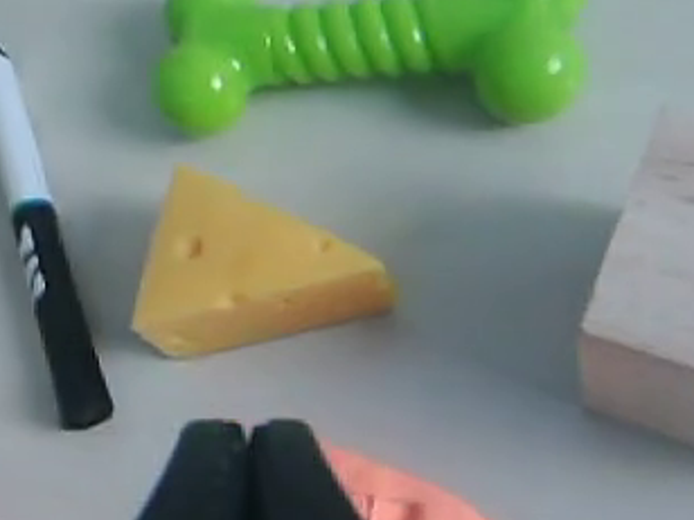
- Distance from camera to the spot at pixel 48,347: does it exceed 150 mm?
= Yes
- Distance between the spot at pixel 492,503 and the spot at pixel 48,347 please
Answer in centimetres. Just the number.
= 13.7
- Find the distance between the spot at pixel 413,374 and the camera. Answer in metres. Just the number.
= 0.321
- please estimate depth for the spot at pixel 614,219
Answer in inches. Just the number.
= 12.8
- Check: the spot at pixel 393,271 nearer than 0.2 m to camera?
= No
